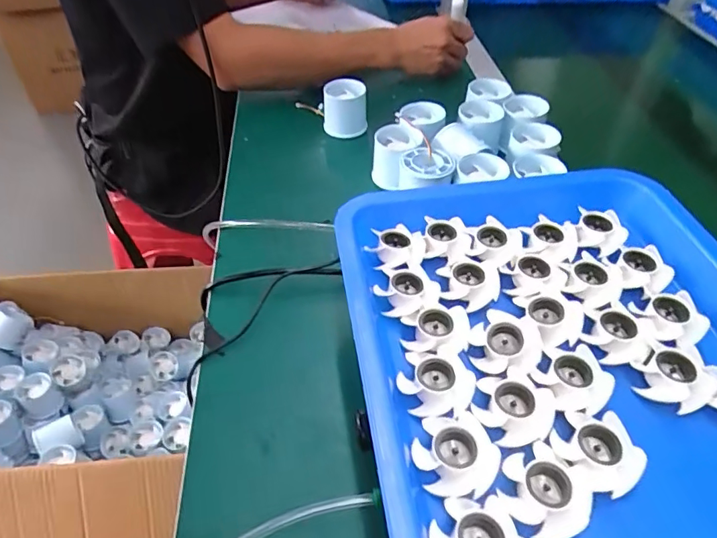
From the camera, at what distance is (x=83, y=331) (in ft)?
3.202

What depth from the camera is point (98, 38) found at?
2.257 feet

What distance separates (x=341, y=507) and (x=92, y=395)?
715 millimetres

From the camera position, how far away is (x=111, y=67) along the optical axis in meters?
0.738

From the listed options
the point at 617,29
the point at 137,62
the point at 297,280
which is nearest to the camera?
the point at 297,280

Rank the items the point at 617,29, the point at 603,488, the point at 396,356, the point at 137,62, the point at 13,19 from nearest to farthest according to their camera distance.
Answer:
the point at 603,488, the point at 396,356, the point at 137,62, the point at 617,29, the point at 13,19

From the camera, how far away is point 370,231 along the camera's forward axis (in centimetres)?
37.7

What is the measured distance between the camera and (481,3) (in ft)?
2.988

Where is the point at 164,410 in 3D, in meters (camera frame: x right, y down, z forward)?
(-0.333, 0.243, 0.852)

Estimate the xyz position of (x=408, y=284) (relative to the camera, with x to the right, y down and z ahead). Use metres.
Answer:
(0.035, 0.010, 0.345)

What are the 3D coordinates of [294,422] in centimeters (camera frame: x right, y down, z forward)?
(-4.6, 11.0, 35.4)

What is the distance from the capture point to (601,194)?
15.54 inches

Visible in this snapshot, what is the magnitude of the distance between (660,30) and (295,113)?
0.809 metres

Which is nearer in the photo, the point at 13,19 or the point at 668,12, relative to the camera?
the point at 668,12

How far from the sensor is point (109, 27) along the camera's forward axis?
0.645 meters

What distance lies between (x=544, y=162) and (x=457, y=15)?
0.298m

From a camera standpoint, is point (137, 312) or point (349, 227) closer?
point (349, 227)

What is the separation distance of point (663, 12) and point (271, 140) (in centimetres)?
84.4

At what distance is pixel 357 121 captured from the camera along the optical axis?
62.0 centimetres

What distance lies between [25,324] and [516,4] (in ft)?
3.541

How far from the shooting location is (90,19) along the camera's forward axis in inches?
26.12

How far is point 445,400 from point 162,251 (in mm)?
836

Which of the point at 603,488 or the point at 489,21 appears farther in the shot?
the point at 489,21
